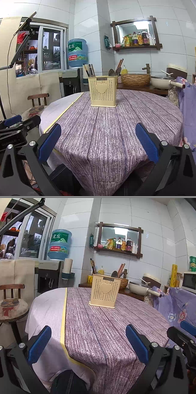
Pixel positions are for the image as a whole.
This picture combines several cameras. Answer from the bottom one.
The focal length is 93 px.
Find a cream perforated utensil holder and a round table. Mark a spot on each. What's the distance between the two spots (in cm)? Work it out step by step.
Cream perforated utensil holder: at (104, 291), depth ~ 43.5 cm
Round table: at (103, 330), depth ~ 26.5 cm
Gap in the image plane ~ 13.5 cm
Depth gap = 43.5 - 26.5 = 17.0 cm
Distance = sqrt(gap in the image plane**2 + depth gap**2) = sqrt(13.5**2 + 17.0**2) = 21.7 cm
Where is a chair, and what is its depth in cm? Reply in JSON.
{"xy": [10, 306], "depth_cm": 46.9}
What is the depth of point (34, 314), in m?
0.286
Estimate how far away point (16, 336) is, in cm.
54.0
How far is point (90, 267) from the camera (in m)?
1.369
